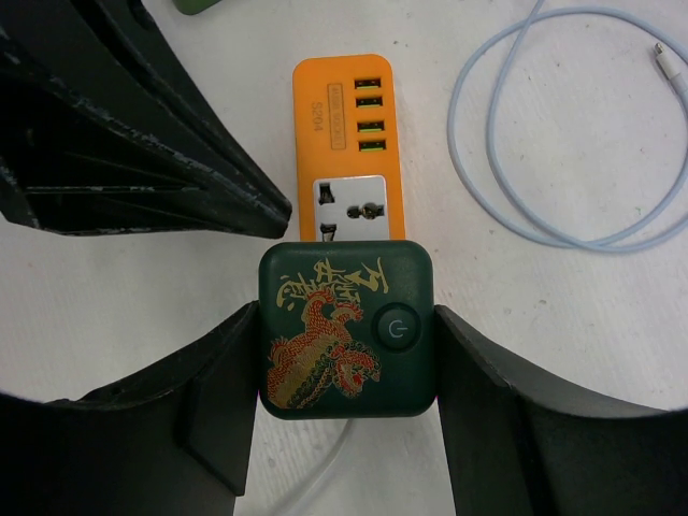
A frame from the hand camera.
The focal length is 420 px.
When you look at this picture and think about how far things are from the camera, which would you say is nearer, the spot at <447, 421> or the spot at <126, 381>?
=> The spot at <126, 381> is closer to the camera.
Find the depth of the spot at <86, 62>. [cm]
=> Roughly 9.4 cm from the viewpoint.
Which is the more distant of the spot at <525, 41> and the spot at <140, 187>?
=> Probably the spot at <525, 41>.
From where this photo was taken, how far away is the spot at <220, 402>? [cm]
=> I'd say 9.9 cm.
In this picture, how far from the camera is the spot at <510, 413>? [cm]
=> Estimated at 7.5 cm.
